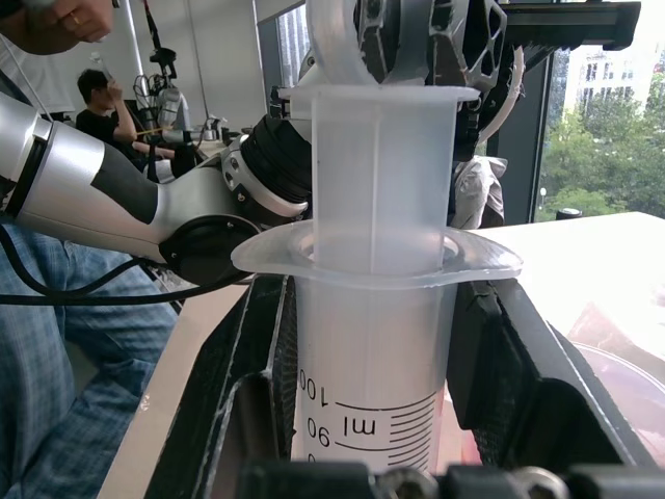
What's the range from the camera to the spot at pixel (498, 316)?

Its depth is about 2.6 inches.

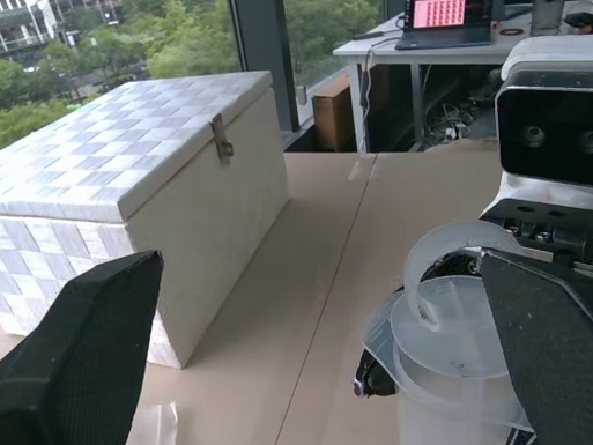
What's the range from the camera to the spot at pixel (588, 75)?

Its depth is about 5.7 inches.

